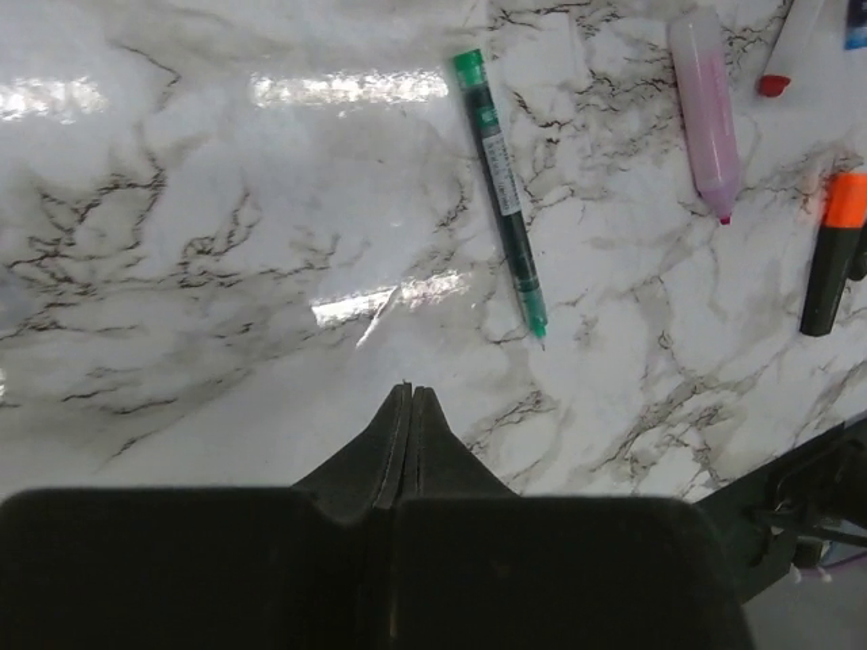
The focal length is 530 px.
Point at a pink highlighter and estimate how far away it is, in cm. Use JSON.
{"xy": [696, 33], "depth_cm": 22.5}
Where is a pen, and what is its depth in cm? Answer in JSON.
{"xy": [489, 138], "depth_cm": 19.6}
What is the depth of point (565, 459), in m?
0.269
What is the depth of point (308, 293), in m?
0.180
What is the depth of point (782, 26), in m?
0.268
